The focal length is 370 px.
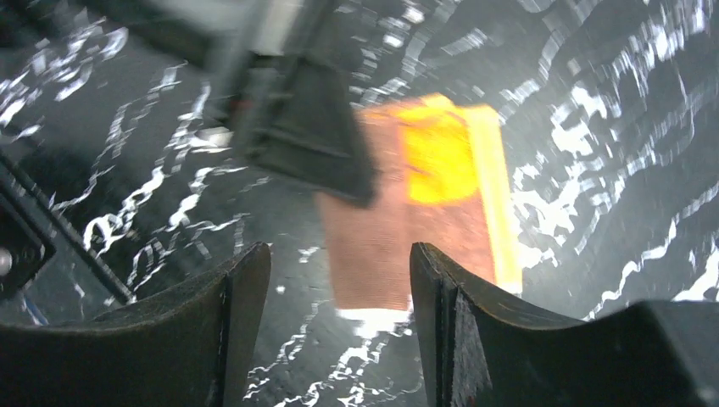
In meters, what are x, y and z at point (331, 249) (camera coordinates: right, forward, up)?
(-0.021, 0.263, -0.030)

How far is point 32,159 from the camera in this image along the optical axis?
298mm

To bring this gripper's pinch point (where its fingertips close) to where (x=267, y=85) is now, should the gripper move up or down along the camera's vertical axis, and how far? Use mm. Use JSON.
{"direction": "up", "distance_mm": 70}

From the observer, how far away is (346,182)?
20.1 cm

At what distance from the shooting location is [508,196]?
25.0cm

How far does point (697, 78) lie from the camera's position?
0.766ft

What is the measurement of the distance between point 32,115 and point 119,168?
8.9 cm

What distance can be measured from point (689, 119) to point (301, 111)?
0.814 feet

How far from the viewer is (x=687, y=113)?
0.235 meters

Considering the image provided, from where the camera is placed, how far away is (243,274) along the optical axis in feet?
0.358

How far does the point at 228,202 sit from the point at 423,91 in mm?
164

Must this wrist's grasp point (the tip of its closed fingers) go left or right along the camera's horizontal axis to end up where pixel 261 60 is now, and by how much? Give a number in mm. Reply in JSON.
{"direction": "left", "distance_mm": 35}

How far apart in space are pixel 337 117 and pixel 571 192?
0.557 ft

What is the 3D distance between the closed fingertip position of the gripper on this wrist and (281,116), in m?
0.072

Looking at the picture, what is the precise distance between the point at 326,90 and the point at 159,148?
0.177 meters

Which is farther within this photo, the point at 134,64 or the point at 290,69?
the point at 134,64

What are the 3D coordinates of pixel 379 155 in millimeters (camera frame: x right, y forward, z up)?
(13, 239, 34)

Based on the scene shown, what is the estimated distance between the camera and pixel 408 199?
0.244m

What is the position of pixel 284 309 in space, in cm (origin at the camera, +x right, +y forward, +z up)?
(-5.6, 27.5, -7.7)

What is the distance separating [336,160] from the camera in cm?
19.3

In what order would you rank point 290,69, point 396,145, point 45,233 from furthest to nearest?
point 45,233 > point 396,145 > point 290,69

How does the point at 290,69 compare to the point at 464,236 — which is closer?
the point at 290,69

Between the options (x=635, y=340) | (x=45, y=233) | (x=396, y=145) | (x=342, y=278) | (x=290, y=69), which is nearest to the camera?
(x=635, y=340)

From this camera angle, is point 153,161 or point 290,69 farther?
point 153,161

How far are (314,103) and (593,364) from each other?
0.518ft

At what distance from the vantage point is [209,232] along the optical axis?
0.280 m

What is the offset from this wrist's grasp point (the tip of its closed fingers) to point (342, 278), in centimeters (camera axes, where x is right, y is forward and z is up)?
(-0.5, 11.5, -3.4)
